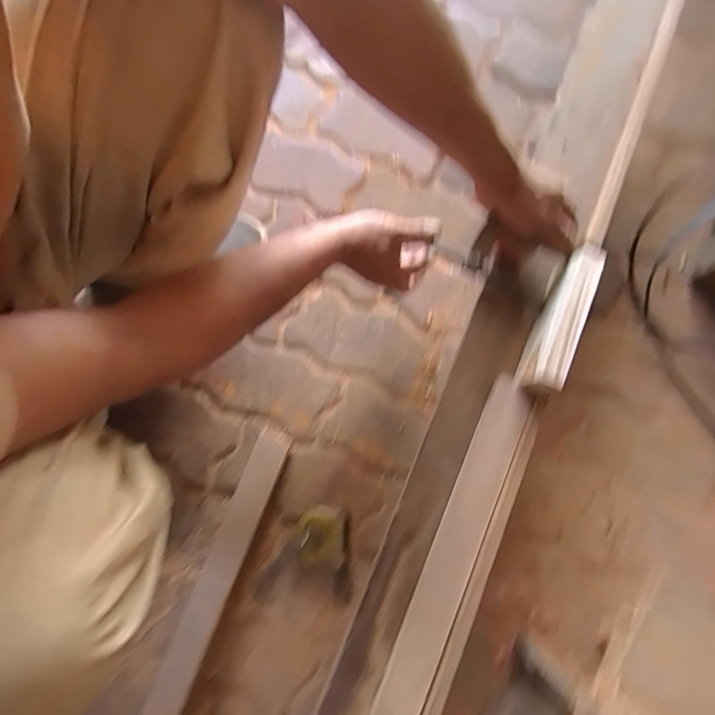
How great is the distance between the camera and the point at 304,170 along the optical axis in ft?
2.182

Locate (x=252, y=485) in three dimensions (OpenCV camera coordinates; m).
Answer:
(-0.148, 0.180, 0.584)

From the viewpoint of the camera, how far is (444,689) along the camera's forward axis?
410 millimetres

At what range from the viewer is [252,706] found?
537mm

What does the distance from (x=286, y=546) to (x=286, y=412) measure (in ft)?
0.591

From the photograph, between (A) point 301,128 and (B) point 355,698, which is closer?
(B) point 355,698

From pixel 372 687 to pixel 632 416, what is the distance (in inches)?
19.42

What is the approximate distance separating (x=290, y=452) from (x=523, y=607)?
376mm

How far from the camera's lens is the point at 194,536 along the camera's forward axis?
56.6cm

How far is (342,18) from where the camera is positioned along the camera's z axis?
0.299 m

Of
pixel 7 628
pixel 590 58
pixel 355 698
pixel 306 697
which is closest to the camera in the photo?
pixel 7 628

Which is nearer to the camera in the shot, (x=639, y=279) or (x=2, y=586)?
(x=2, y=586)

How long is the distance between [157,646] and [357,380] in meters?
0.452

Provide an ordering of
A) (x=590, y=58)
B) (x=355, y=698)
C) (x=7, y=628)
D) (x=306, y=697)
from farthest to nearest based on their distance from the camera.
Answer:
(x=590, y=58)
(x=306, y=697)
(x=355, y=698)
(x=7, y=628)

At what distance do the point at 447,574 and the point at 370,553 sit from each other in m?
0.155

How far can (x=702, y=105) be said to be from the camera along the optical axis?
69.4cm

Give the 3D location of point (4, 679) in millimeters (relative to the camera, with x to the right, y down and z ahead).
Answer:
(-167, 152, 196)

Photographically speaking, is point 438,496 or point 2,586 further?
point 438,496

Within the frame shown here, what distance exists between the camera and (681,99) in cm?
71.8

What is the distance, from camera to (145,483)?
12.60 inches

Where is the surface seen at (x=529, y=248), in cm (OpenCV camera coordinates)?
(20.1, -12.8, 48.4)

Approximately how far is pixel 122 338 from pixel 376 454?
0.372 m

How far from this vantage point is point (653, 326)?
62.2 centimetres
